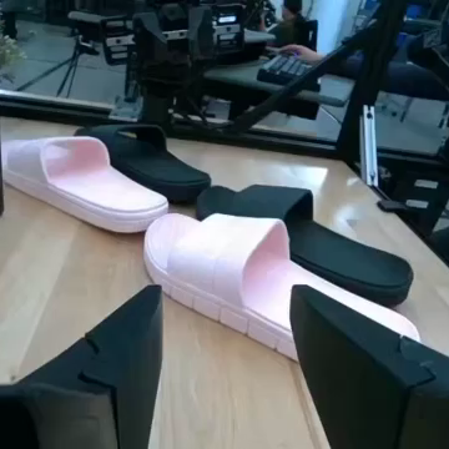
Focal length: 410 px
Q1. Reading this image like a line of Arabic text, which would you reach first, the pink slide near (57, 168) or the black slide near (354, 266)?
A1. the black slide

Q2. To spot the pink slide near (57, 168) near the beginning of an edge-to-edge sweep of the photo, should the sweep begin at the right or left edge?
A2. left

Q3. Suppose the gripper picks items starting from the bottom of the frame and working up. Which of the black slide near (354, 266) or the pink slide near (57, 168) does it pick first?
A3. the black slide

